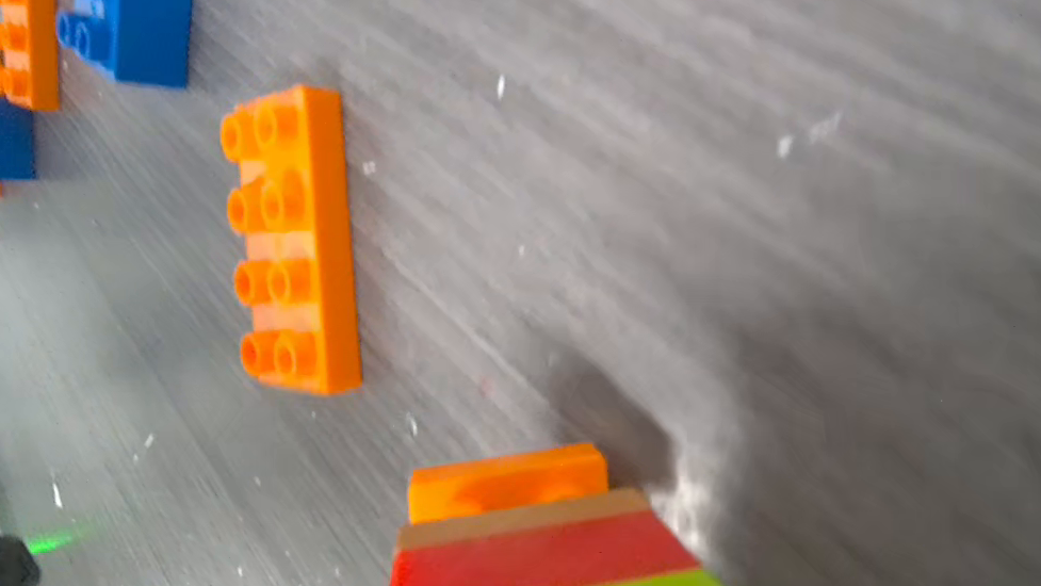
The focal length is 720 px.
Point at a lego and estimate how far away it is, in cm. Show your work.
Location: (124, 28)
Opposite edges: (73, 9), (190, 16)
Apparent span = √((190 - 73)² + (16 - 9)²) = 117 px
True span ≈ 3.2 cm
Distance = focal length × true span / apparent span = 720 × 3.2 / 117 = 19.7 cm
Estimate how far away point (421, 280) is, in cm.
15.0
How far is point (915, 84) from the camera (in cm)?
8.5
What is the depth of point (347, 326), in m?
0.164
